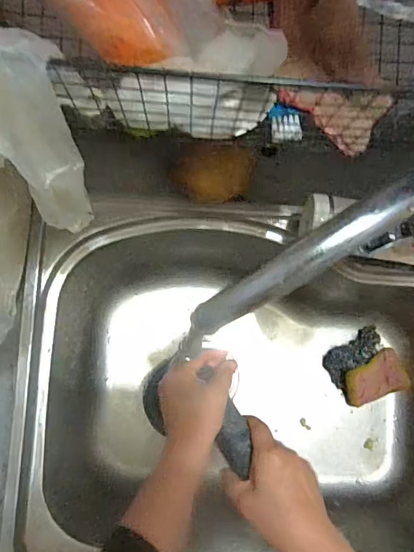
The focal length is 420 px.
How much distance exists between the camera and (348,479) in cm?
61.9

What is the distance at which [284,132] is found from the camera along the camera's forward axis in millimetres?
295

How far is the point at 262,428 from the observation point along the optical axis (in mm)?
407

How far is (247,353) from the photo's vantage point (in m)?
0.668

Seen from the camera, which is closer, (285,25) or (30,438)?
(285,25)

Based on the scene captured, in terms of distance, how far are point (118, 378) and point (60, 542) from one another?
0.804 feet

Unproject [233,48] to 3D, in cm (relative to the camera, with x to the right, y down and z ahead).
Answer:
(1.5, -12.8, 25.6)

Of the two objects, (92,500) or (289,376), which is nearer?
(92,500)

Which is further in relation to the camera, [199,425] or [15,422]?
[15,422]

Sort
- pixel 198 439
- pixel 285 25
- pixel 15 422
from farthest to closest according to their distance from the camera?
pixel 15 422 > pixel 198 439 > pixel 285 25

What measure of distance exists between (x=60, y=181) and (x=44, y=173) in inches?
0.50

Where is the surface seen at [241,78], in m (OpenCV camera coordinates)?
(0.021, -0.116, 0.267)

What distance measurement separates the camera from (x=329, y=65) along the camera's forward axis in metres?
0.282

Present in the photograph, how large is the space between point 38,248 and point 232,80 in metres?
0.308

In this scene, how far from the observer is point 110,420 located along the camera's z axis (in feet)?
1.997

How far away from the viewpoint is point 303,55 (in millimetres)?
286

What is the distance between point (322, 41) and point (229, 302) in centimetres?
17.4

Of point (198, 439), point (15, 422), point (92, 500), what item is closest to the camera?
point (198, 439)

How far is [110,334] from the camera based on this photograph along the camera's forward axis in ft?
2.141

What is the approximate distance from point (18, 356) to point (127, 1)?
0.361 meters

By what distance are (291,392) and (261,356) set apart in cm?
7.5

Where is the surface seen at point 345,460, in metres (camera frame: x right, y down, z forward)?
(0.215, 0.291, 0.628)

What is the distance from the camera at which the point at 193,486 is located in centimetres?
35.4
